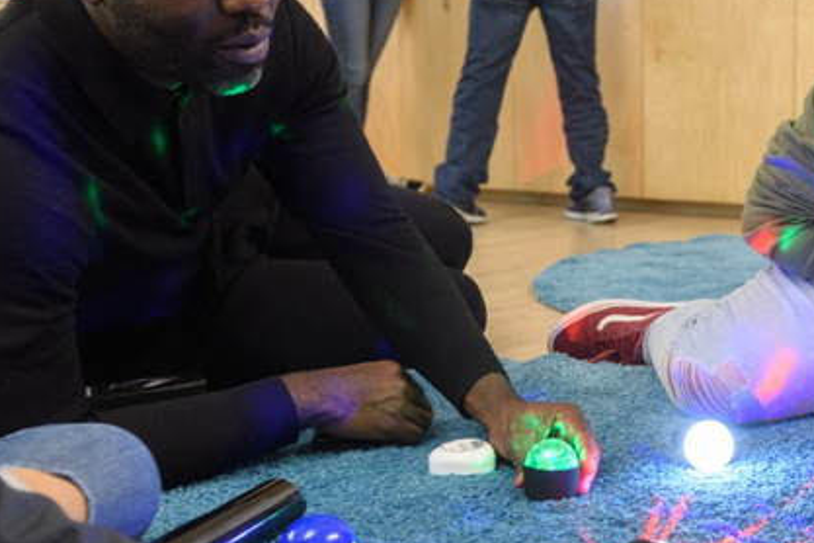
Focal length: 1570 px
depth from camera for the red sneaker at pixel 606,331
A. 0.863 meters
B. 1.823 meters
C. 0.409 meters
B.
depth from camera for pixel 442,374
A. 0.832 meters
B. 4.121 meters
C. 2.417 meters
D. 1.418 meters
D.
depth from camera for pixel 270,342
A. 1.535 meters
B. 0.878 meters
A.
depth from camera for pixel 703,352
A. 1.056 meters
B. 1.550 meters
B.
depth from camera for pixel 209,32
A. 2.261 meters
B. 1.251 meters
B.
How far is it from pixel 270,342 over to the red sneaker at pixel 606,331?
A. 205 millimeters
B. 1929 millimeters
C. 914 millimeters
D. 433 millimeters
D.
